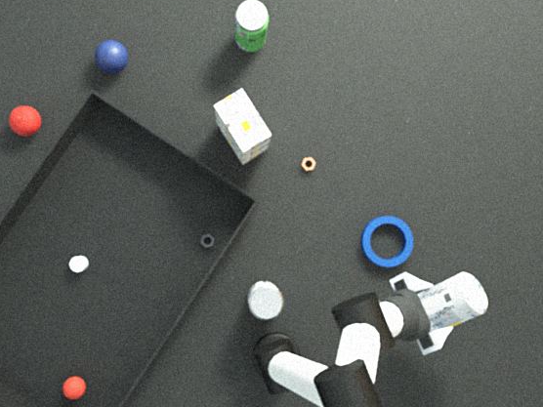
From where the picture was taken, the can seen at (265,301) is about 1.12 metres away.
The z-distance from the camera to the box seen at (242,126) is 1.09 metres.
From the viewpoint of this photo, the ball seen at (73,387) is 1.17 metres away.
